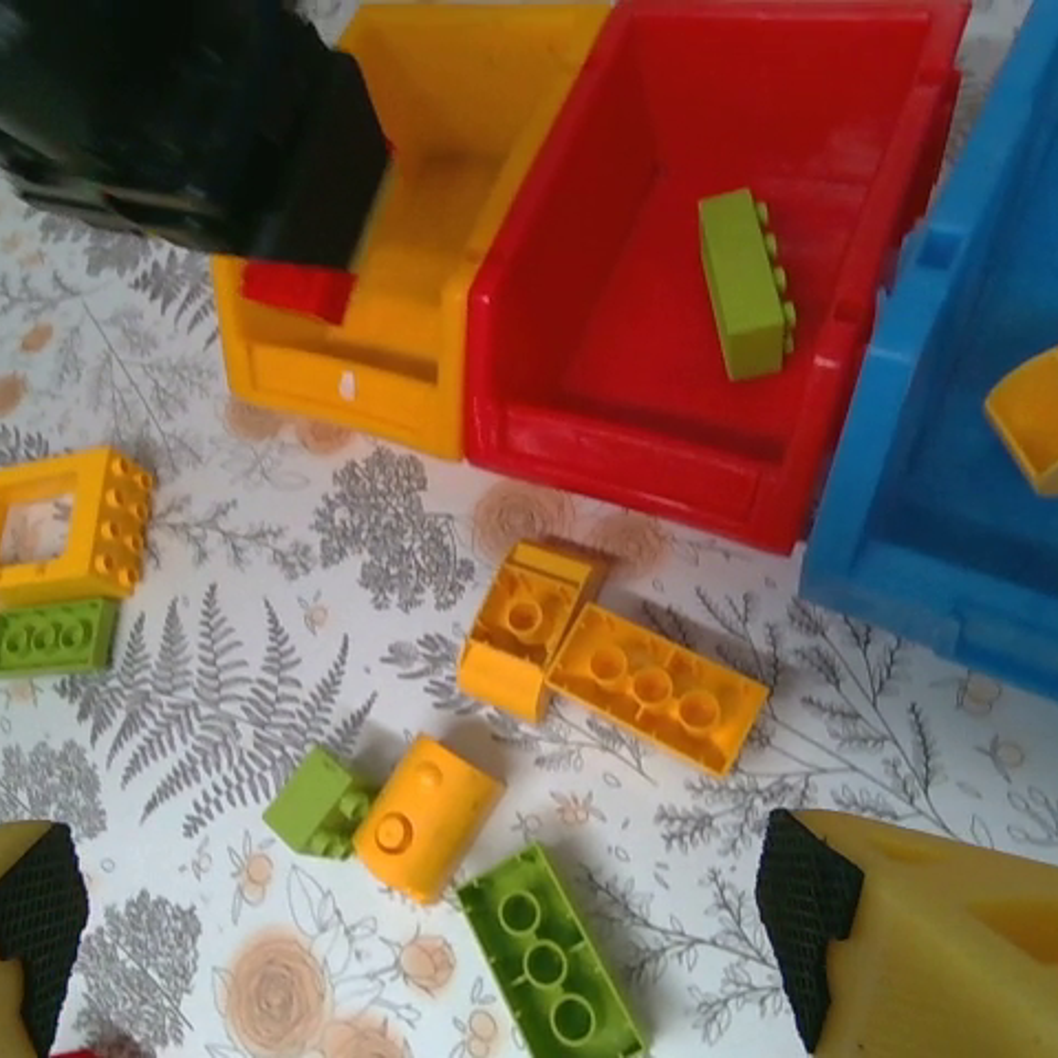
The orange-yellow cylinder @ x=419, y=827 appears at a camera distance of 10.9 in.
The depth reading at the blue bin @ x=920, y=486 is 11.3 in.
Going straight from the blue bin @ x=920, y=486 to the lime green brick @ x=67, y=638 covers 13.7 in.
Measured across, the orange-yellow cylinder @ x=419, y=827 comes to 1.3 in.
